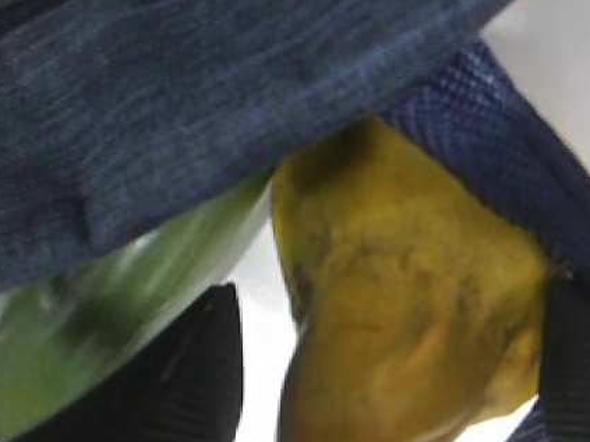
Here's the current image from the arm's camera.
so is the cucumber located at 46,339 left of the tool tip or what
yes

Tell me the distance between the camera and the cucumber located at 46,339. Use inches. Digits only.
5.0

